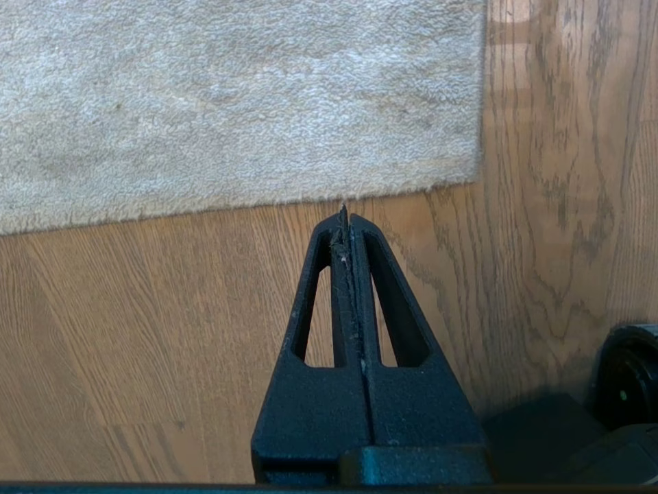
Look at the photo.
Q1. Please tell me the depth of the spot at 52,114 as seen from the camera. [inches] Just the number.
A1. 16.4

Q2. distance from camera to the spot at 469,46 in inches? Just the number.
A2. 15.6

Q3. what is distance of the spot at 381,80 to the camera
[inches] Just the number.
A3. 15.8

Q4. Which object lies further away from the lens, the spot at 651,320 or the spot at 286,97?
A4. spot at 651,320

Q5. Estimate the camera's range to the spot at 143,223. [inches] Just the number.
A5. 18.4

Q6. Calculate the distance from the spot at 469,46 to the spot at 52,114. [inches] Just the number.
A6. 15.5

